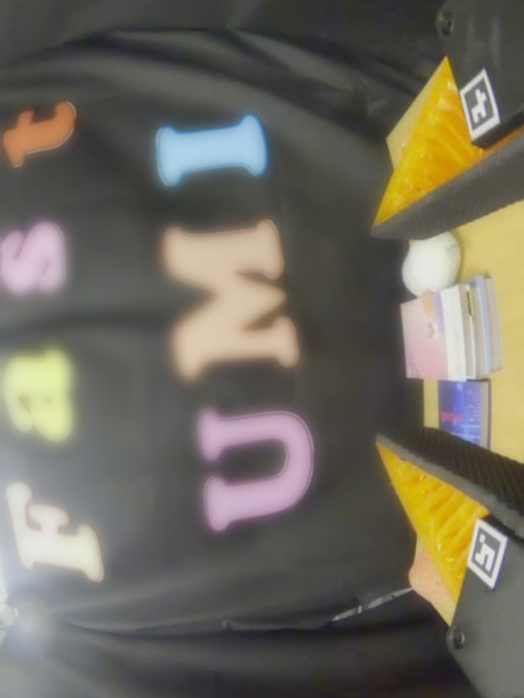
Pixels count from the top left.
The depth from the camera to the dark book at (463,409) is 67 centimetres.
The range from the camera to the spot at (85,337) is 88 centimetres.
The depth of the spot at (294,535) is 95 centimetres.
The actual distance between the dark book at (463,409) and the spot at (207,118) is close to 95 centimetres.
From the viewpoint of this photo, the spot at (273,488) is 94 centimetres away.
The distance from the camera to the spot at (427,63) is 93 centimetres.
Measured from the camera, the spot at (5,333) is 86 centimetres away.
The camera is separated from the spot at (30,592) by 87 centimetres.
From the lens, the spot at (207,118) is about 90 centimetres away.
